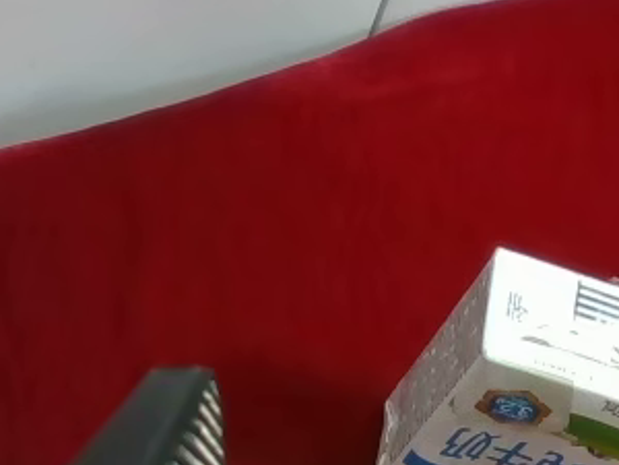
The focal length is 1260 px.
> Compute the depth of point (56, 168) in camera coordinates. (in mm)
495 mm
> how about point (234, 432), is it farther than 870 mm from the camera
nope
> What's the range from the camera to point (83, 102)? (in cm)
53.3 cm
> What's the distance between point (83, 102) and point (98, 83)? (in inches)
0.4 in
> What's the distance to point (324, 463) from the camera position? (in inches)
17.7 in
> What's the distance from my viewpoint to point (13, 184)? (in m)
0.486 m
